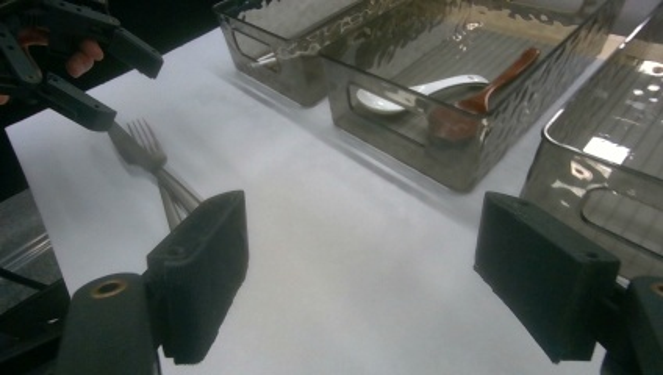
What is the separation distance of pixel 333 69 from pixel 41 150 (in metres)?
0.354

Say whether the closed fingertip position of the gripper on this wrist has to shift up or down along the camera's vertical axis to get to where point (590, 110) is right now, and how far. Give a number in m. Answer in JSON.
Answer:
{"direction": "up", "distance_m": 0.065}

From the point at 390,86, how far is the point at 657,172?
0.207 meters

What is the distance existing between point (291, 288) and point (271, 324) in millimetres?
26

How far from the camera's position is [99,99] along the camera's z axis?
0.444m

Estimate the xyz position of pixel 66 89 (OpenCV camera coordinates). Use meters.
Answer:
(-0.174, -0.065, 0.222)

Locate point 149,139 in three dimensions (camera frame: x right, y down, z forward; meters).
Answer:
(-0.197, -0.052, 0.367)

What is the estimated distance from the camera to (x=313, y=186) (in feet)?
0.952

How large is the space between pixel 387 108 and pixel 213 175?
0.173m

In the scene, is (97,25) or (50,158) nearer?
(97,25)

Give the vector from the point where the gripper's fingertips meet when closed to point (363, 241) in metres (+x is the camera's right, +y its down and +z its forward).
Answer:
(0.015, 0.033, 0.136)

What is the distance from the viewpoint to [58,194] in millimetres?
333

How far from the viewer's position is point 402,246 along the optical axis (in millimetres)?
241

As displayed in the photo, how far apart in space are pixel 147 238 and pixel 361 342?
0.194 m

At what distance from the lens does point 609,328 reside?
0.213 ft

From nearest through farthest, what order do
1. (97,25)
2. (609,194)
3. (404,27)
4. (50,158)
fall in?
(609,194)
(97,25)
(404,27)
(50,158)

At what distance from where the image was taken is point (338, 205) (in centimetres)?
27.4

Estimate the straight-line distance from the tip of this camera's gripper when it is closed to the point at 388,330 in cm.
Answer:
12.5

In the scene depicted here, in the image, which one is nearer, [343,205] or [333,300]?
[333,300]

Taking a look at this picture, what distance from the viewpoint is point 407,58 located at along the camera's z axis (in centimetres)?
37.7

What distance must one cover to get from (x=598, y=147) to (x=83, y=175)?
1.558ft

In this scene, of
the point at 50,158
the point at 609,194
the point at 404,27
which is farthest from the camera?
the point at 50,158

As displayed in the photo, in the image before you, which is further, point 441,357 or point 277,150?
point 277,150

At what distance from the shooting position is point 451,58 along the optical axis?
15.09 inches

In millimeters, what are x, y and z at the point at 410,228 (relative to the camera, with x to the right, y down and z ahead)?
(58, 30, 249)

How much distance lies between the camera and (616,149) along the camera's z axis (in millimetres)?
267

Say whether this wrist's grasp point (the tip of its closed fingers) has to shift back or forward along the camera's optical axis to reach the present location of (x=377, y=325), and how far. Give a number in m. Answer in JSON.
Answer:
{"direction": "forward", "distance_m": 0.096}
